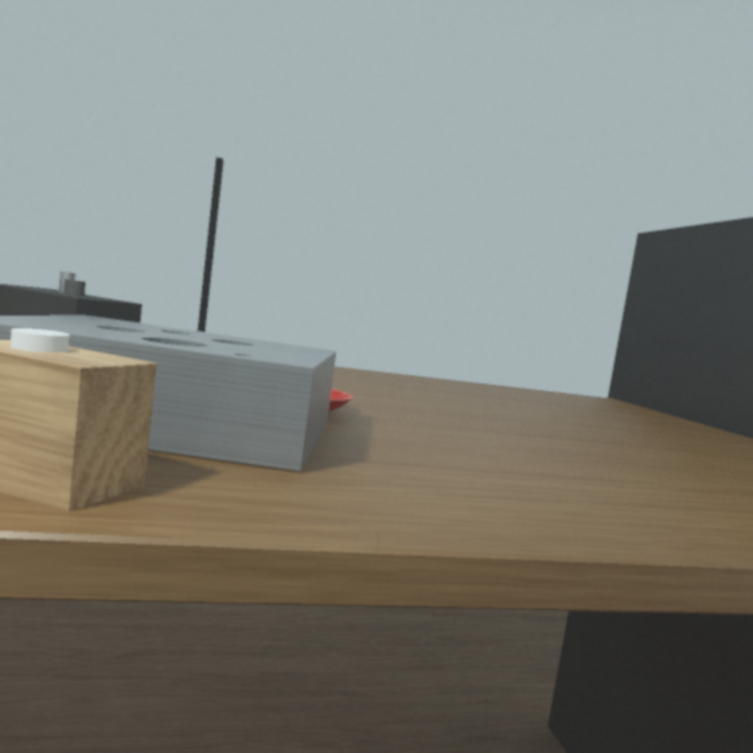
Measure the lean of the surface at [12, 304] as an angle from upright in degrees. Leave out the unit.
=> 0
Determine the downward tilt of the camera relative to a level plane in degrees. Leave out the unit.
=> 6
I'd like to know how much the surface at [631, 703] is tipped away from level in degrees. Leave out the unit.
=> 90
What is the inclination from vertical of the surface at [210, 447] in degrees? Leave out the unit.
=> 0
